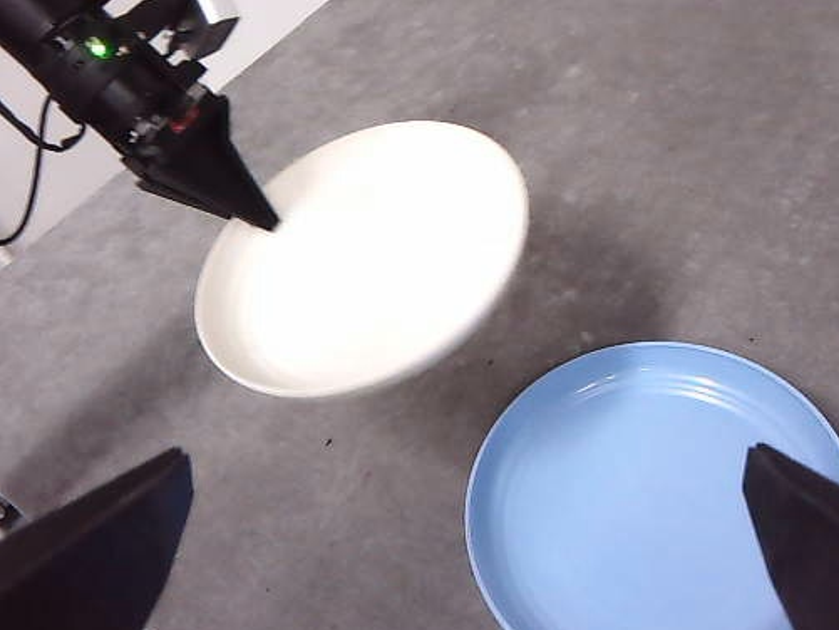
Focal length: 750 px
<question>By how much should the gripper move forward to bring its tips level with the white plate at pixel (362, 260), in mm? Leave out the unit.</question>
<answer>305</answer>
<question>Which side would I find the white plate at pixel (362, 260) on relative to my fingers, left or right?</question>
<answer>left</answer>
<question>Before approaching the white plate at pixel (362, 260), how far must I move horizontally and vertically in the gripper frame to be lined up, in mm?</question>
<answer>left: 60, then down: 69</answer>
